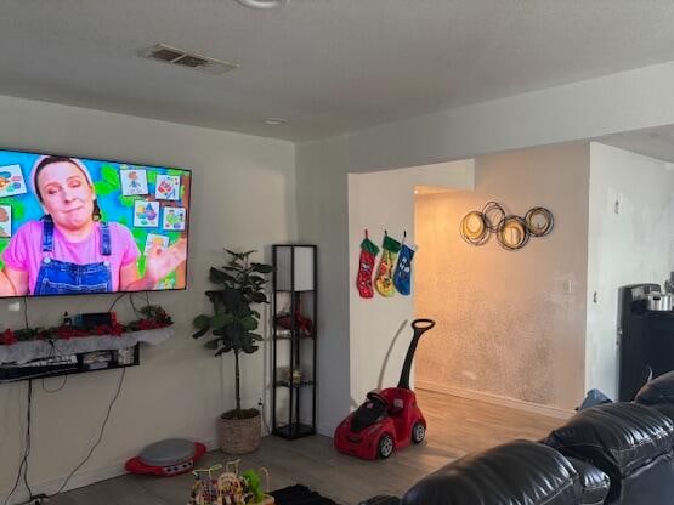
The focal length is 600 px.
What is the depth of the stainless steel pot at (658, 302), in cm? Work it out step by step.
Edge pixels: (648, 301), (671, 301)
Actual span ≈ 20.7 cm
Apparent span = 671 − 648 = 23 px
Depth = focal length × actual span ÷ apparent span = 600 × 20.7 ÷ 23 = 540.0 cm
